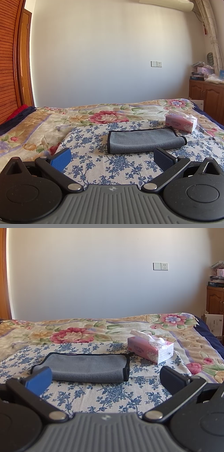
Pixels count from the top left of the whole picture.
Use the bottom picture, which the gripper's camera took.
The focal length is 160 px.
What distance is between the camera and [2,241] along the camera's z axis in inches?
59.94

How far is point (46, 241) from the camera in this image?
1.64 metres

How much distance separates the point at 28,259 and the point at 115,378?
202.1 centimetres

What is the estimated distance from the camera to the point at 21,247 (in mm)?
1664

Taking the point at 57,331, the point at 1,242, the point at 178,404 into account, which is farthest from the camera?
the point at 1,242

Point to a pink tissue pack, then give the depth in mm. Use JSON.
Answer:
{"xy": [150, 349], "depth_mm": 551}

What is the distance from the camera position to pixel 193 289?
1.72m

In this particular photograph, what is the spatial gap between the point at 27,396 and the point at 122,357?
515mm

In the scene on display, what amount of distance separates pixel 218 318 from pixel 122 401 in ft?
5.09

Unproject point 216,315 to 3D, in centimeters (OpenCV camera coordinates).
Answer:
(109.5, -24.1, 145.6)

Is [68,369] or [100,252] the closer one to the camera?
[68,369]

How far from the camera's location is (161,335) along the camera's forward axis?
848 millimetres

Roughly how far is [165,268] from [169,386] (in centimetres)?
186.8

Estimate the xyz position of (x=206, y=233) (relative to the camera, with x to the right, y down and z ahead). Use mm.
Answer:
(1179, -1270, 1442)

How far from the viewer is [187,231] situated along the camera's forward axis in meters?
1.48

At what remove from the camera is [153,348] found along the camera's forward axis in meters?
0.54

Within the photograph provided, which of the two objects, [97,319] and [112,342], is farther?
[97,319]

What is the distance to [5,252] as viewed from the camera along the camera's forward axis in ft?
5.35
